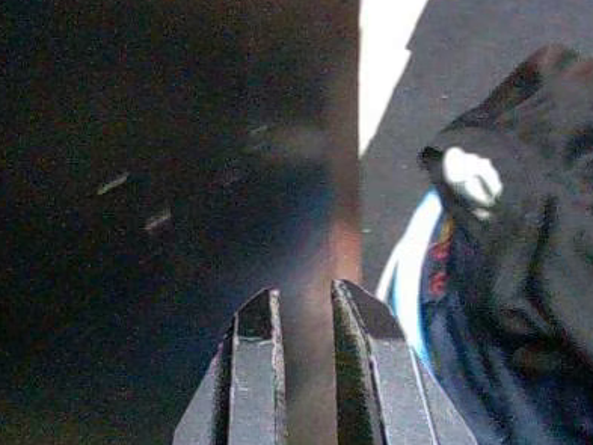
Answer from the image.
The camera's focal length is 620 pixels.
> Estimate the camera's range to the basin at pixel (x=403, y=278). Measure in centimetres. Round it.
34 cm
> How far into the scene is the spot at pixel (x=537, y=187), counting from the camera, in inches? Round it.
12 in
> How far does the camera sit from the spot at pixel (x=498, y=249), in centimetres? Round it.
31 cm
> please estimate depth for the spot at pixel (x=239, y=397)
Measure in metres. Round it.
0.08 m
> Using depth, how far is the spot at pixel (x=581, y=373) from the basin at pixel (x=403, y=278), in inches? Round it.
4 in
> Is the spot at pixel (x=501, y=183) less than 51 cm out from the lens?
yes
